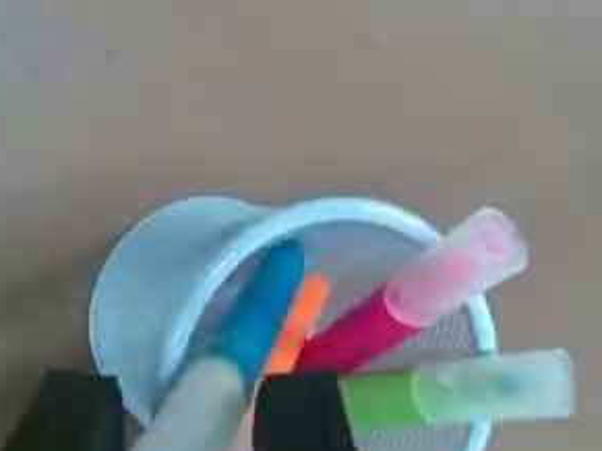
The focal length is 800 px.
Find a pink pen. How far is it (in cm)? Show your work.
Location: (483, 251)
Edges: (392, 278), (426, 328)
Span in the image = sqrt((426 - 392)**2 + (328 - 278)**2) = 60 px
Physical span ~ 1.5 cm
Distance = focal length * physical span / span in the image = 800 * 1.5 / 60 = 20.0 cm
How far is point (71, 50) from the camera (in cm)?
25.7
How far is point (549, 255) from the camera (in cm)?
32.7
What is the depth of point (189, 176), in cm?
27.1
